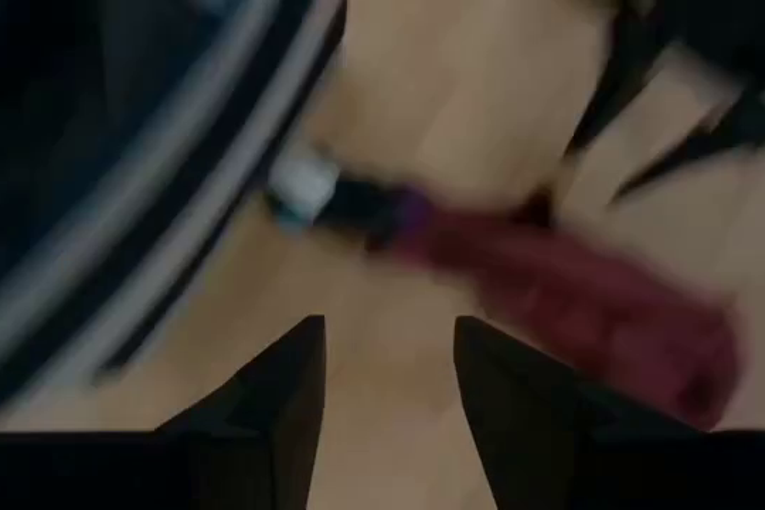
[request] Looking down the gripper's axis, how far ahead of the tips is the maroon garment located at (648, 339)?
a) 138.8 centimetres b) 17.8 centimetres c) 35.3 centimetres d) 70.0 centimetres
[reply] b)
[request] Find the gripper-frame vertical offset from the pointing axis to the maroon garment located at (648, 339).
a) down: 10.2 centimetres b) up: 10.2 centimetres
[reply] a)
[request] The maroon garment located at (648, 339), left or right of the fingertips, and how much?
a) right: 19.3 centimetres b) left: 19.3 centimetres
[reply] a)
